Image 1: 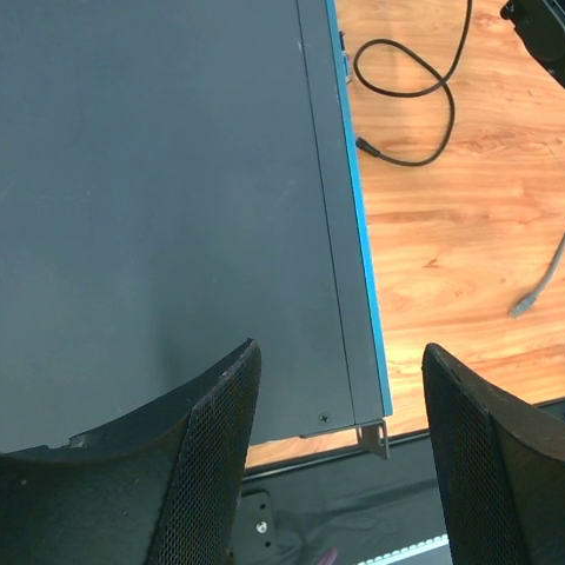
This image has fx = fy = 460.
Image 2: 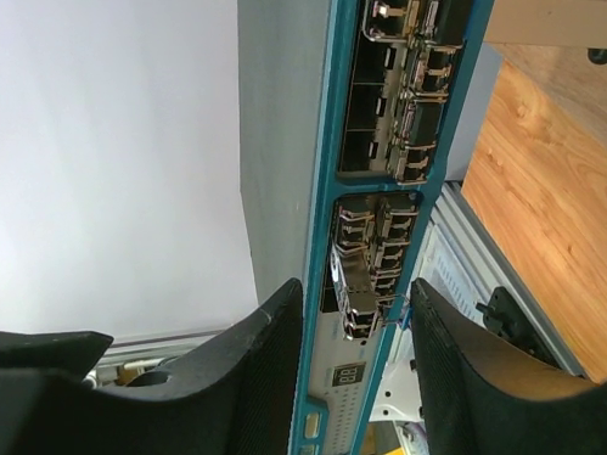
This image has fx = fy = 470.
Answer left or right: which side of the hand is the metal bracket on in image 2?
Right
